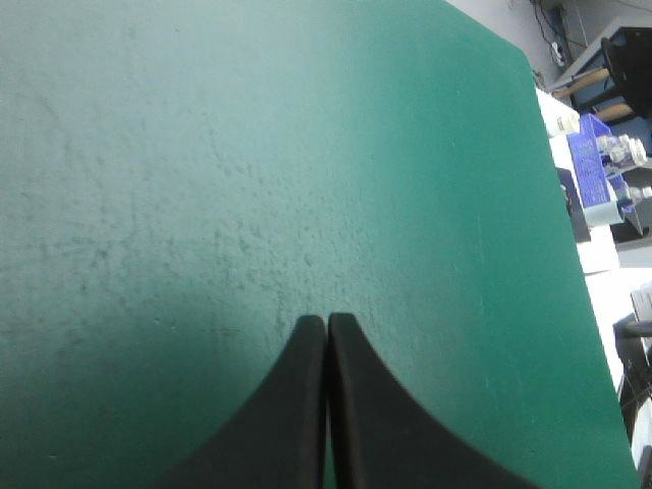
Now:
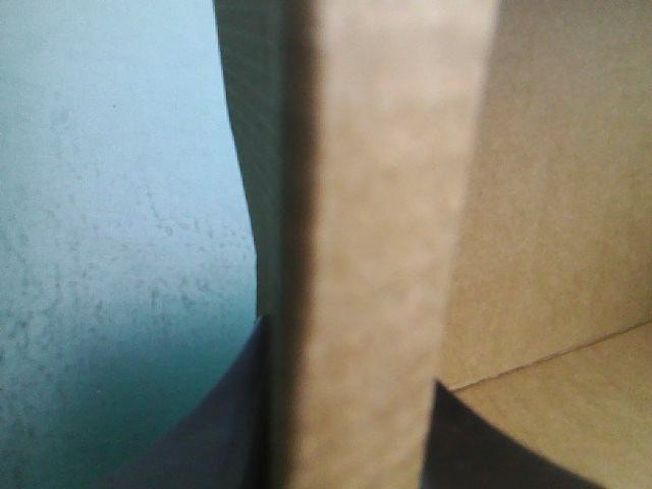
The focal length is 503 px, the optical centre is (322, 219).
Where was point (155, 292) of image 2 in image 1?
[223, 238]
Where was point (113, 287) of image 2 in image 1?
[189, 229]
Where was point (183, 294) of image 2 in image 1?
[246, 243]
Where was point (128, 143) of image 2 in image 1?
[198, 79]
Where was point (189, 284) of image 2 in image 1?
[250, 233]
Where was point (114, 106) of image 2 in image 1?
[184, 36]
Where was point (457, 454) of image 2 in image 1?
on the gripper
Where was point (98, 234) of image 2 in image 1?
[175, 172]
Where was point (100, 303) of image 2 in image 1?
[179, 243]
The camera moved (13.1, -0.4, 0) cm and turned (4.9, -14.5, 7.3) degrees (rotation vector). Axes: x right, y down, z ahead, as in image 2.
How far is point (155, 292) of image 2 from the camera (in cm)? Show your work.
Same point in image 1: (223, 238)
Lens distortion: small
Without the rotation = (223, 238) rotated by (-4.9, 14.5, -7.3) degrees = (357, 285)
Parallax in x = 357 - 155 = 202 px
Pixels from centre = 357 - 322 = 35 px
Depth = (focal length * move right - pixels from centre * move ahead) / parallax = (503 * 13.1 - 35 * 0) / 202 = (6589.3 - 0) / 202 = 6589.3 / 202 = 32.6 cm
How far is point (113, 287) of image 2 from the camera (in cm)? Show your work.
Same point in image 1: (189, 229)
Lens distortion: small
Without the rotation = (189, 229) rotated by (-4.9, 14.5, -7.3) degrees = (324, 280)
Parallax in x = 324 - 113 = 211 px
Pixels from centre = 324 - 322 = 2 px
Depth = (focal length * move right - pixels from centre * move ahead) / parallax = (503 * 13.1 - 2 * 0) / 211 = (6589.3 - 0) / 211 = 6589.3 / 211 = 31.2 cm
